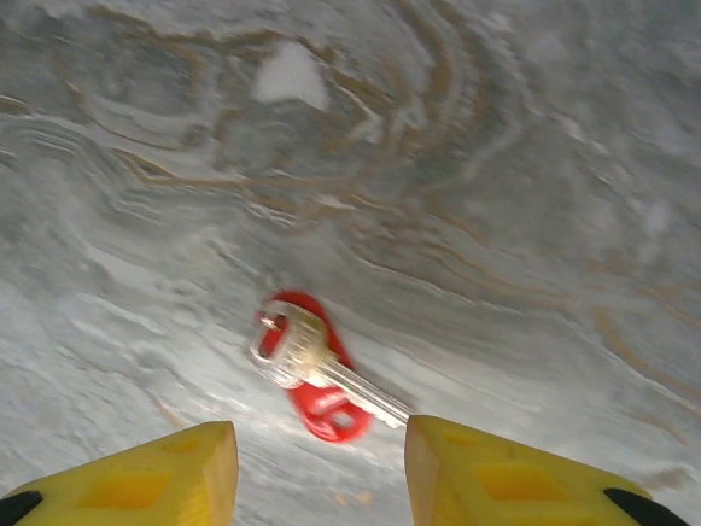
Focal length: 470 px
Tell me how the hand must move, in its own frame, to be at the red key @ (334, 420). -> Right by 0.2 inches, then down by 1.2 inches, then forward by 1.5 inches
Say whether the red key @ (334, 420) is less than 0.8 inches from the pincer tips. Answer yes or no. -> No
